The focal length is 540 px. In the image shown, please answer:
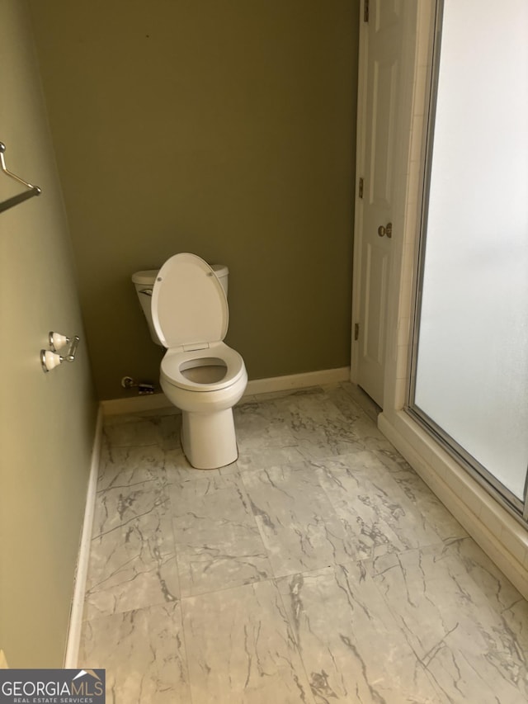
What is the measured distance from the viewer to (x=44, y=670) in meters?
1.26

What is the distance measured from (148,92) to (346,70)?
961 mm

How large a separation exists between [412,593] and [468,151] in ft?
5.12

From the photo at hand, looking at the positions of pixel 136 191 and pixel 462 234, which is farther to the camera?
pixel 136 191

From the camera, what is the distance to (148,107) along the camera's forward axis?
2.49m

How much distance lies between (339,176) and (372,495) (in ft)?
5.30

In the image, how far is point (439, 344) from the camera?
7.48 ft

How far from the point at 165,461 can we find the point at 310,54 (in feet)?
6.71

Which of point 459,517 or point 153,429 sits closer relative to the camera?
point 459,517

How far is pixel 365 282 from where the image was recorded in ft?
9.34

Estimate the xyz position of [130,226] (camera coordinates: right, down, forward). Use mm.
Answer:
(-655, -616, 2643)

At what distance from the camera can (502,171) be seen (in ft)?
5.96

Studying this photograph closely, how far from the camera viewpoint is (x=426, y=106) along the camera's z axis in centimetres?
206

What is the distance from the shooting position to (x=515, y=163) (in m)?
1.75

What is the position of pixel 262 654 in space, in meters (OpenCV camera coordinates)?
(0.00, 0.88, 1.57)

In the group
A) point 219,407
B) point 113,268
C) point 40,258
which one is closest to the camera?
point 40,258

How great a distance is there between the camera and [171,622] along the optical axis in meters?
1.69

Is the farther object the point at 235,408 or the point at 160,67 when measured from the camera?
the point at 235,408

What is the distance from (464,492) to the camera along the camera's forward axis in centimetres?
200

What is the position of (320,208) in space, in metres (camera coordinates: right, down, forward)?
(0.30, -0.76, 2.83)

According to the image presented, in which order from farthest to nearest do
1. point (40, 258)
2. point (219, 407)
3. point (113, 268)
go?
point (113, 268)
point (219, 407)
point (40, 258)

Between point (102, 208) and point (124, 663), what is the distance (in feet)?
6.32

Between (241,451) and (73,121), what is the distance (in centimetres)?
169
